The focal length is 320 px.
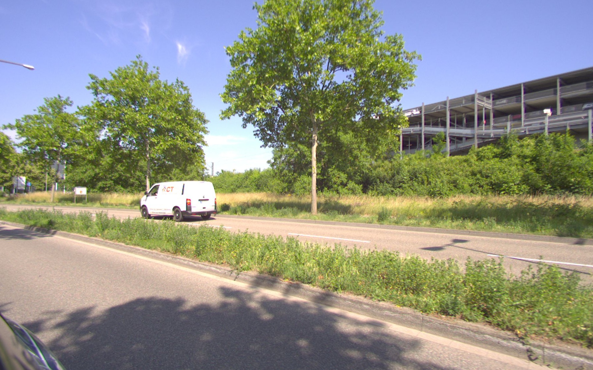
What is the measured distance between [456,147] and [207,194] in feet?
216

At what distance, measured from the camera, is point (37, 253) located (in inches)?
308

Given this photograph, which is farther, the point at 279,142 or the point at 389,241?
the point at 279,142

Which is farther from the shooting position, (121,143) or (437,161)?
(437,161)

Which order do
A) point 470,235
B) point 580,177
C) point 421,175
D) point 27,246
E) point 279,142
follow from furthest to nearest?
point 421,175
point 580,177
point 279,142
point 470,235
point 27,246

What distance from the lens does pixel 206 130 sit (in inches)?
1007

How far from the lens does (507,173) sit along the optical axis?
86.5 feet

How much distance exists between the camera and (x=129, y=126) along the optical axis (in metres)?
28.1

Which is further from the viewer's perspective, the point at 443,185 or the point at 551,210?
the point at 443,185

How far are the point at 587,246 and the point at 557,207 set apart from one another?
1013cm

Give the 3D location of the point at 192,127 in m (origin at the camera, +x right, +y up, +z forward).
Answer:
(-8.11, 4.34, 24.88)

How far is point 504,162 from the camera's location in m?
29.9

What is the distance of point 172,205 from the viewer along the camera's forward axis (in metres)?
15.5

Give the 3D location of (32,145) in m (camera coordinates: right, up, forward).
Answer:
(-26.93, 3.95, 32.33)

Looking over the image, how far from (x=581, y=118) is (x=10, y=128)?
273 ft

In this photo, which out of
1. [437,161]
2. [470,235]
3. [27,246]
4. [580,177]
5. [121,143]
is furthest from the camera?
[437,161]

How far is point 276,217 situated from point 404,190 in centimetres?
2477

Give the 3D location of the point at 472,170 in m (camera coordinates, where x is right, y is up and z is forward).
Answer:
(17.66, 1.39, 32.65)

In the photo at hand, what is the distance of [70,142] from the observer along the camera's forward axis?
1330 inches

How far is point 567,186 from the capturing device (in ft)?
77.5

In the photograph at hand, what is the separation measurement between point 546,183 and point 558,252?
20.8 m

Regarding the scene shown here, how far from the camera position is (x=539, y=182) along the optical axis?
77.4ft

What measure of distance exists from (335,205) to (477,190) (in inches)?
662
